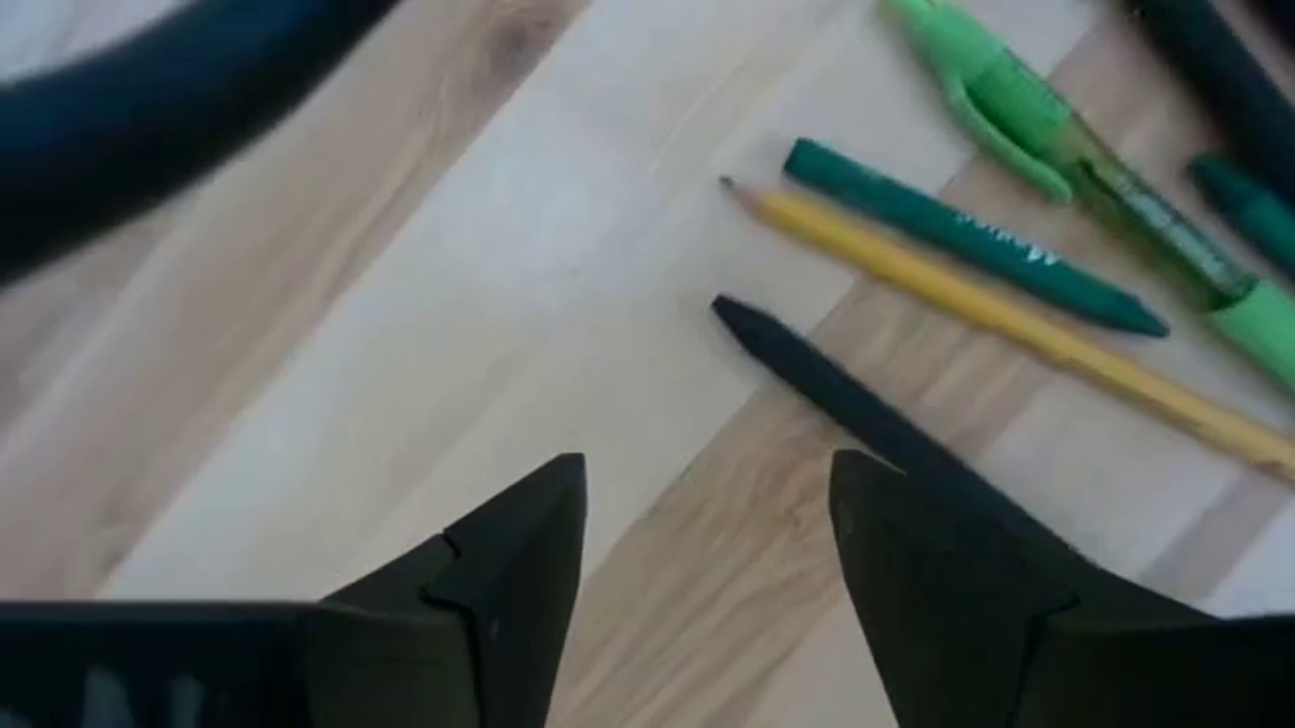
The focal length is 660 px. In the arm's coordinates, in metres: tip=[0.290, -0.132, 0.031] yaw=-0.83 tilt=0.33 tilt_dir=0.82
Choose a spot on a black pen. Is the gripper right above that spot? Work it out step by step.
Black pen: pixel (850, 405)
Spot straight below the gripper: (701, 449)
Offset right in the image ≈ 0.033 m
Offset up in the image ≈ 0.011 m
Image right, in the arm's axes = (cos(yaw), sin(yaw)) = (cos(-0.83), sin(-0.83)) = (0.675, -0.738)
Image up, in the arm's axes = (-sin(yaw), cos(yaw)) = (0.738, 0.675)
Move = offset right * image right + offset up * image up = 0.033 * (0.675, -0.738) + 0.011 * (0.738, 0.675) = (0.030, -0.017) m
Target = tip + move = (0.290, -0.132) + (0.030, -0.017) = (0.320, -0.149) m
Distance to move = sqrt(0.030^2 + (-0.017)^2) = 0.034 m
Lined up (within 0.02 m)? 0.034 >= 0.02, so no
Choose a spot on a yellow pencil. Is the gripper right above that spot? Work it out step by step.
Yellow pencil: pixel (994, 314)
Spot straight below the gripper: (701, 449)
Offset right in the image ≈ 0.063 m
Offset up in the image ≈ 0.030 m
Image right, in the arm's axes = (cos(yaw), sin(yaw)) = (cos(-0.83), sin(-0.83)) = (0.675, -0.738)
Image up, in the arm's axes = (-sin(yaw), cos(yaw)) = (0.738, 0.675)
Move = offset right * image right + offset up * image up = 0.063 * (0.675, -0.738) + 0.030 * (0.738, 0.675) = (0.065, -0.026) m
Target = tip + move = (0.290, -0.132) + (0.065, -0.026) = (0.355, -0.158) m
Distance to move = sqrt(0.065^2 + (-0.026)^2) = 0.070 m
Lined up (within 0.02 m)? 0.070 >= 0.02, so no
